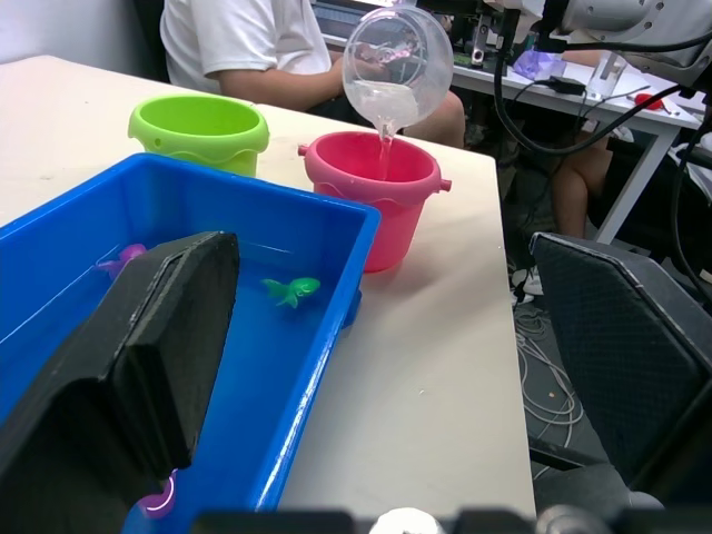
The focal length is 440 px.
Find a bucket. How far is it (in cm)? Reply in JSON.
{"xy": [378, 184], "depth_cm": 31.6}
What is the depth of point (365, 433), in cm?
24.5
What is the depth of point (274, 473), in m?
0.149
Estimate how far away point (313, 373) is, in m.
0.188
